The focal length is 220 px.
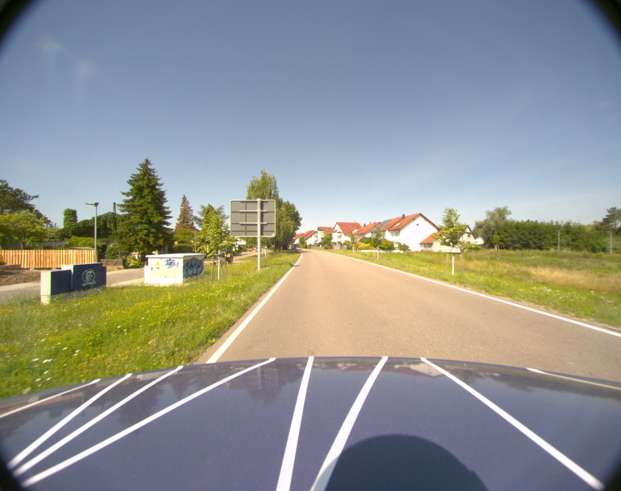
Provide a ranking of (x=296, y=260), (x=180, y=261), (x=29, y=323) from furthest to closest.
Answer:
(x=296, y=260) > (x=180, y=261) > (x=29, y=323)

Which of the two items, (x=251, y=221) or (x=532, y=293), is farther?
(x=532, y=293)

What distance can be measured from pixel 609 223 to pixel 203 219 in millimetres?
127138

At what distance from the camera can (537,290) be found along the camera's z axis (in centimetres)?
1789

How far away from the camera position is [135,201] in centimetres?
2719

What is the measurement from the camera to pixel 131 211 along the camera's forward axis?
26.7 m

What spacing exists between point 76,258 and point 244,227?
21.6m

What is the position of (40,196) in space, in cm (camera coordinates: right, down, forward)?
(-5099, -970, 4092)

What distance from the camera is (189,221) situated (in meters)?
45.7

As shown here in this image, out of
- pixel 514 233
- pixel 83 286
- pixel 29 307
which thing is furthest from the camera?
pixel 514 233

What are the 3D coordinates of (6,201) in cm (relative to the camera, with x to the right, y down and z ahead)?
(-4992, -754, 3571)

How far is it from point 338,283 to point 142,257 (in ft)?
95.4

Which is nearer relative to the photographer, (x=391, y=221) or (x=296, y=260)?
(x=296, y=260)

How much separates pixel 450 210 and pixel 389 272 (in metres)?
4.80

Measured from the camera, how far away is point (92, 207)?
12.6 metres

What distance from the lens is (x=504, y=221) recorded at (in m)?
69.4

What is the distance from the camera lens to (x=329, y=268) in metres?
15.7

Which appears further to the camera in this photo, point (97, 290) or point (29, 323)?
point (97, 290)

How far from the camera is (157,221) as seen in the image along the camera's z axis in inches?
1057

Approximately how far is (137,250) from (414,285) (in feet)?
102

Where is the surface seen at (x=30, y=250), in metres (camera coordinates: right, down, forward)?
(-31.45, 0.30, 24.38)

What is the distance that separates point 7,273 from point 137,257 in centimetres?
1097

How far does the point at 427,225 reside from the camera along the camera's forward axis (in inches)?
2345
